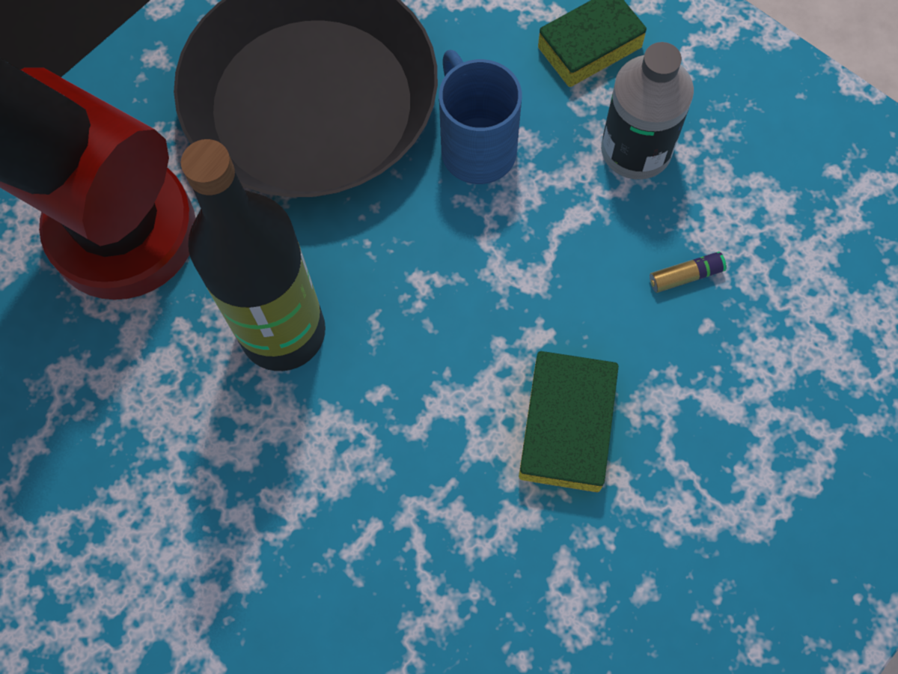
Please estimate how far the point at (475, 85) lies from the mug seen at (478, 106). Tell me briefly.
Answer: 3.5 centimetres
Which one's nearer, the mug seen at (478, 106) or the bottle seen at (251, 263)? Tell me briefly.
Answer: The bottle.
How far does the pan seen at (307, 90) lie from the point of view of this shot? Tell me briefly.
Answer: About 103.6 centimetres.
